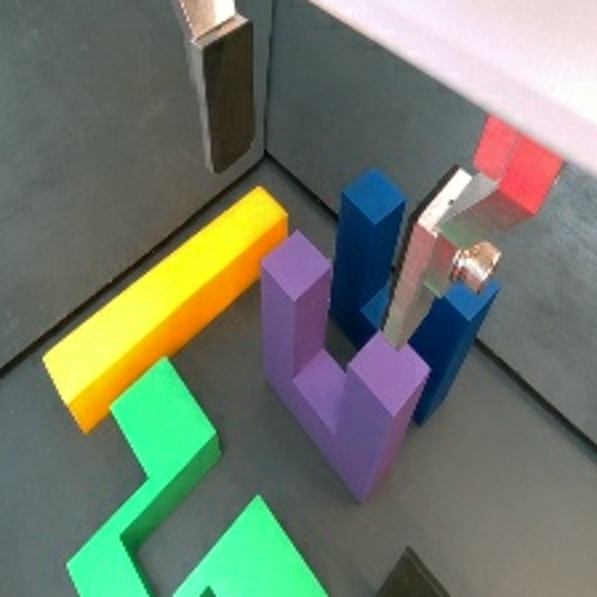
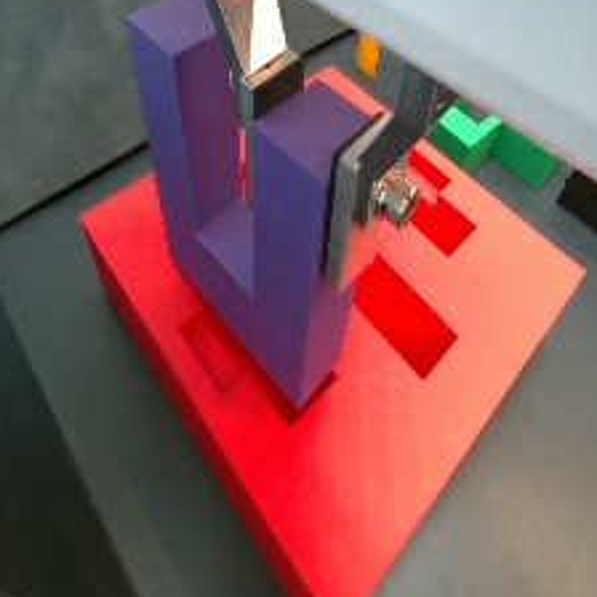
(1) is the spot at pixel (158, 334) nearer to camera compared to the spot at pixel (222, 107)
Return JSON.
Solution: {"result": false}
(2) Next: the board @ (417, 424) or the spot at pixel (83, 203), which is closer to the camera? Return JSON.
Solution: {"result": "board @ (417, 424)"}
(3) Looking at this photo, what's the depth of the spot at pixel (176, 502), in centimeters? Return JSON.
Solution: {"result_cm": 23.2}
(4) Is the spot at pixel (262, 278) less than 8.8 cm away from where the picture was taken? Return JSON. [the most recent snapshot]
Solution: {"result": false}
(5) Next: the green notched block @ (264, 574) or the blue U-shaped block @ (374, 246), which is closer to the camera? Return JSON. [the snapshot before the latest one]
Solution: {"result": "green notched block"}
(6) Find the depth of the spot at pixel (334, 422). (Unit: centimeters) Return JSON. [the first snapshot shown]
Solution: {"result_cm": 26.7}
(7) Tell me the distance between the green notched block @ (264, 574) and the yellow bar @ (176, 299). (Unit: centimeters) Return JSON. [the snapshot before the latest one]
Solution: {"result_cm": 15.6}
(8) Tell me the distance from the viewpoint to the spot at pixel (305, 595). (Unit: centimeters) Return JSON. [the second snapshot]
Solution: {"result_cm": 18.1}
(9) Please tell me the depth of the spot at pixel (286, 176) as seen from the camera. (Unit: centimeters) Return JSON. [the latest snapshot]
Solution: {"result_cm": 12.9}
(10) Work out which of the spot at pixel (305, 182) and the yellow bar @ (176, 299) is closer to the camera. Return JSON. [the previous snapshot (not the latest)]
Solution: {"result": "yellow bar @ (176, 299)"}
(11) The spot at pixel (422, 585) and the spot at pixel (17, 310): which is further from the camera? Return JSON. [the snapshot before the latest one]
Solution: {"result": "spot at pixel (17, 310)"}
